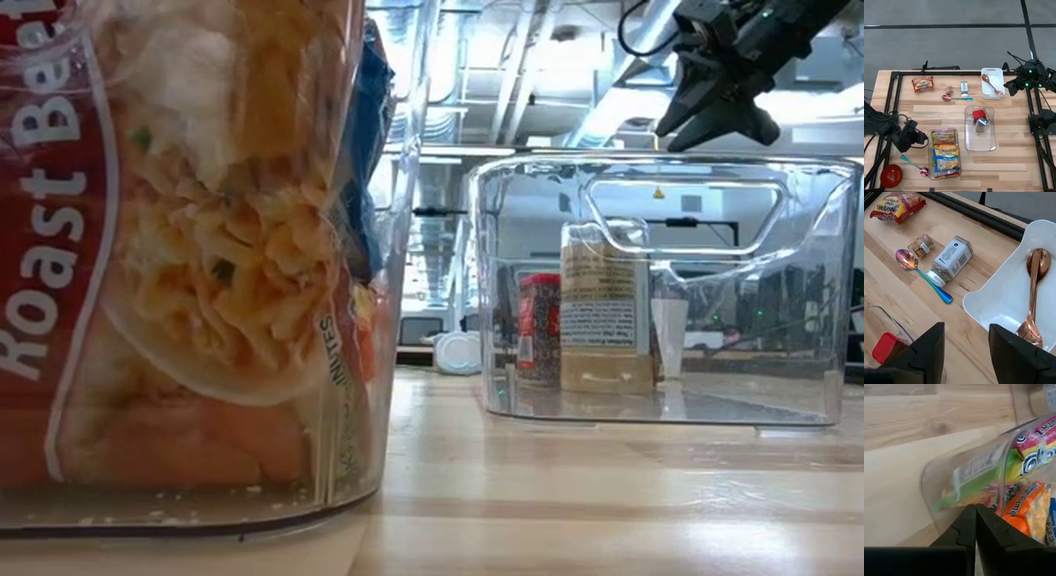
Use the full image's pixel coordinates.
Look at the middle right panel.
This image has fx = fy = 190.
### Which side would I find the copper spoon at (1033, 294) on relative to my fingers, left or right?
right

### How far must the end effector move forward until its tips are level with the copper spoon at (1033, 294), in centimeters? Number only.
21.0

